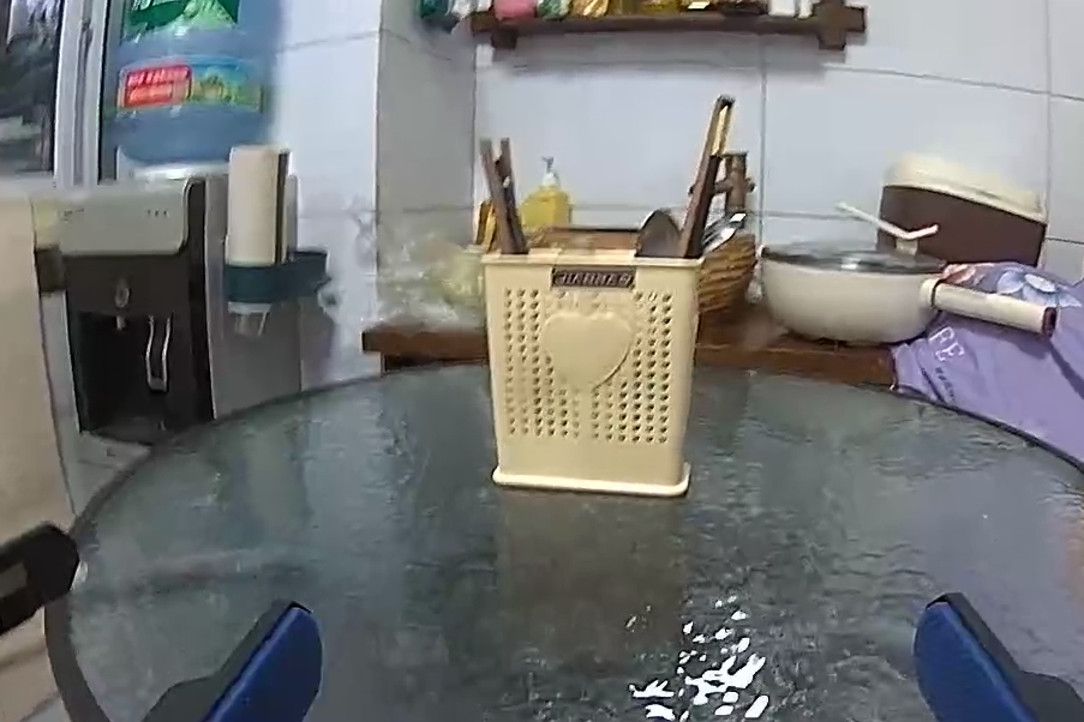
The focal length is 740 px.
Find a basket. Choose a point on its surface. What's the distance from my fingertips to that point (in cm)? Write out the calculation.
Where the fingertips would meet: at (621, 588), depth ≈ 12.9 cm
Basket: at (592, 340), depth ≈ 47.3 cm
Forward = object depth - fingertip depth = 47.3 - 12.9 = 34.4 cm
Right of the fingertips ≈ -1.6 cm
Down from the fingertips ≈ -6.5 cm
Total distance = √(forward² + right² + down²) = √(34.4² + (-1.6)² + (-6.5)²) = 35.0 cm
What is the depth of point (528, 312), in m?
0.475
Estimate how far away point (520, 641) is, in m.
0.324
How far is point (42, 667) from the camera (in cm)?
92.3
